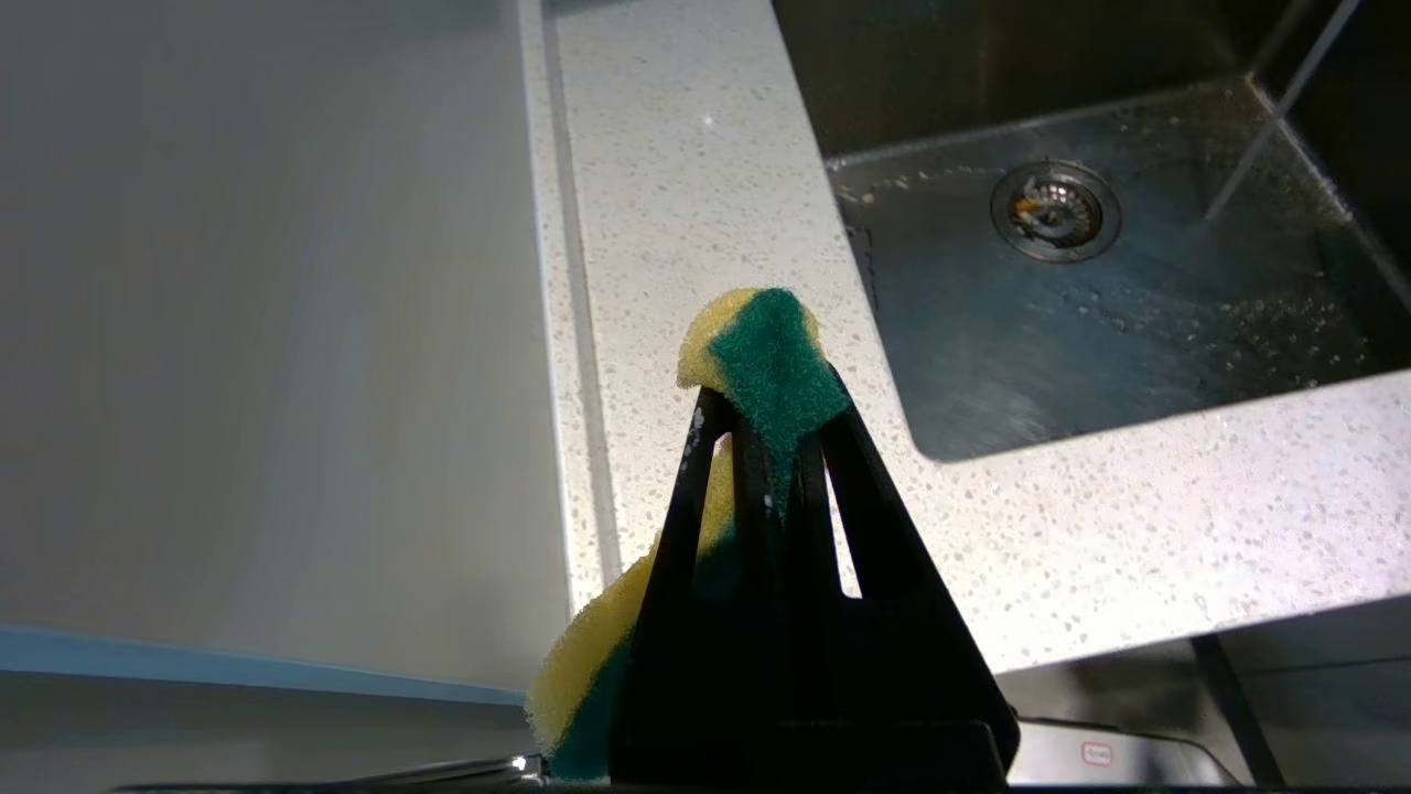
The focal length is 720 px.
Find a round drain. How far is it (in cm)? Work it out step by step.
Location: (1055, 211)
Edge pixels: (991, 212), (1119, 212)
Span in the image = 1119 − 991 = 128 px
True span ≈ 11.3 cm
Depth = focal length × true span / span in the image = 720 × 11.3 / 128 = 63.6 cm
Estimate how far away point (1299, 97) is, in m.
0.648
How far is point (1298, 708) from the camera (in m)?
0.835
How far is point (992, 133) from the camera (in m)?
0.693
